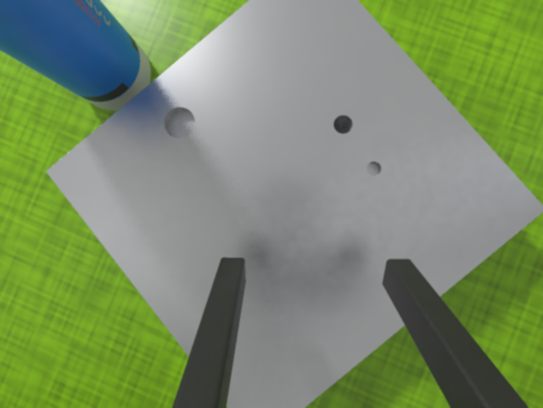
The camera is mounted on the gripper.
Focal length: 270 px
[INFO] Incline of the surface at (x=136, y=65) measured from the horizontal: 89 degrees
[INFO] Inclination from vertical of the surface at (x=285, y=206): 90 degrees
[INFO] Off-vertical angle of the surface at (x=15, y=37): 0 degrees
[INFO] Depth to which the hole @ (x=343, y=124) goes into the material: 0.8 inches
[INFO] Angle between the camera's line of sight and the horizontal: 87 degrees
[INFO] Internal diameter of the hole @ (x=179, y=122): 0.8 inches
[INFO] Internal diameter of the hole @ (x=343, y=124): 0.4 inches
